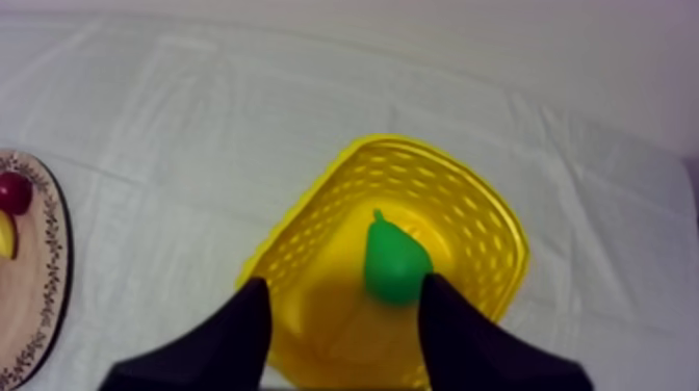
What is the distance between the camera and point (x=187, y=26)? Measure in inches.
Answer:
About 17.6 in from the camera.
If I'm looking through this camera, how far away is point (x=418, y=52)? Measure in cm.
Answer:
45.5 cm, roughly.
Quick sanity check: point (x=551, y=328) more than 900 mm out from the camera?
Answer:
no
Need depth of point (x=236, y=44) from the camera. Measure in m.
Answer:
Somewhere near 0.444 m.
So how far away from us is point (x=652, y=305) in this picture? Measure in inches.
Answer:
I'd estimate 15.5 in.
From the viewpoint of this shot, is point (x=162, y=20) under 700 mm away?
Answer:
yes
